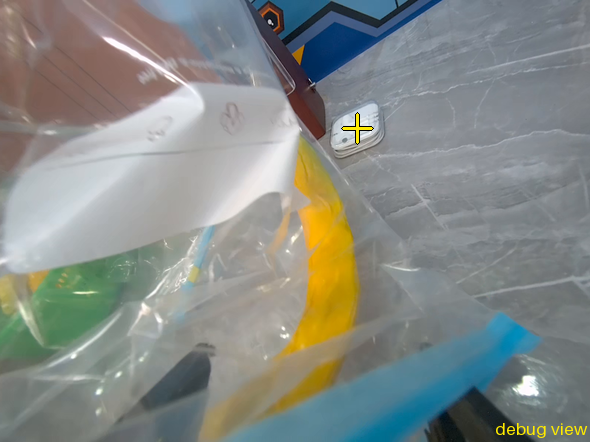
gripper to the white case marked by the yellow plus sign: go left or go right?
right

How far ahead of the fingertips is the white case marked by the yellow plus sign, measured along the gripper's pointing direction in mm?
236

